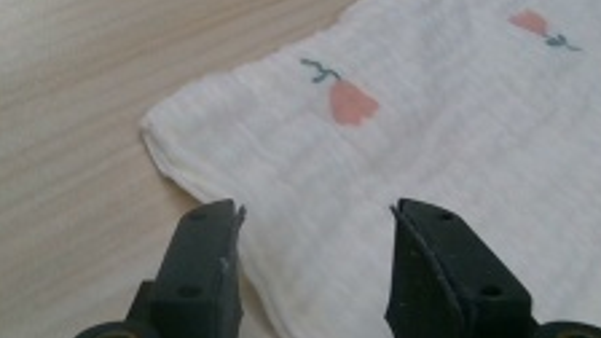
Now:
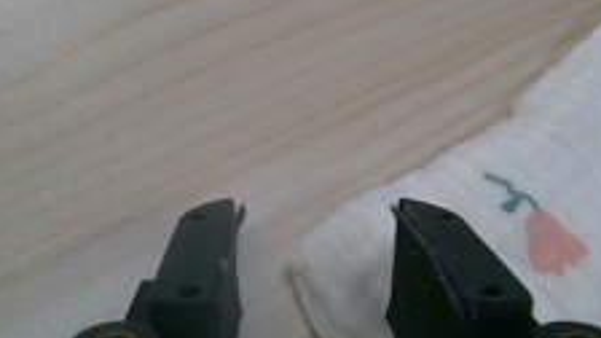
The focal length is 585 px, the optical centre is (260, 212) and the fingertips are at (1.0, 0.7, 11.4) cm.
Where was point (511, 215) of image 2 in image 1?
[317, 85]
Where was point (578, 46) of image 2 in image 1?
out of view
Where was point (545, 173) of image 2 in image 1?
[350, 55]
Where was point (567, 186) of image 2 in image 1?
[367, 64]
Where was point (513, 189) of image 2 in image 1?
[323, 68]
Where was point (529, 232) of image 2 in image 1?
[333, 96]
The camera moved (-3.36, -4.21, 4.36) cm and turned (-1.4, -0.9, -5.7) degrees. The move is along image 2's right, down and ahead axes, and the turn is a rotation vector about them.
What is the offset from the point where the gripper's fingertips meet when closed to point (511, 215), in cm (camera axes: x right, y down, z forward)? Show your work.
Same point in image 1: (317, 85)
Lens distortion: small
Corrected for the turn = (317, 85) rotated by (1.4, 0.9, 5.7) degrees = (340, 77)
Shift in x = 340 - 511 = -171 px
Pixels from centre = 340 - 260 = 80 px
Depth = (focal length · move right - pixels from centre · move ahead) / shift = (585 · (-3.36) - 80 · 4.36) / (-171) = (-1965.6 - 348.8) / (-171) = -2314.4 / (-171) = 13.5 cm
Right of the camera = (x - centre x) · depth / focal length = (511 - 260) · 13.5 / 585 = 5.8 cm
Down from the camera = (y - centre y) · depth / focal length = (215 - 212) · 13.5 / 585 = 0.1 cm
Offset = (right, down, depth) - fingertips = (5.8, 0.1, 13.5) - (1.0, 0.7, 11.4) = (4.8, -0.6, 2.1) cm
Would the fingertips close on that exact spot? no
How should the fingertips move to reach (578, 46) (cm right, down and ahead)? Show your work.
Same point in image 1: out of view, so can't triangulate
Estimated depth ≈ 18.3 cm
Right of the camera = (x - centre x) · depth / focal length = (578 - 260) · 18.3 / 585 = 9.9 cm
Down from the camera = (y - centre y) · depth / focal length = (46 - 212) · 18.3 / 585 = -5.2 cm
Offset = (right, down, depth) - fingertips = (9.9, -5.2, 18.3) - (1.0, 0.7, 11.4) = (8.9, -5.9, 6.9) cm
Would the fingertips close on that exact spot? no
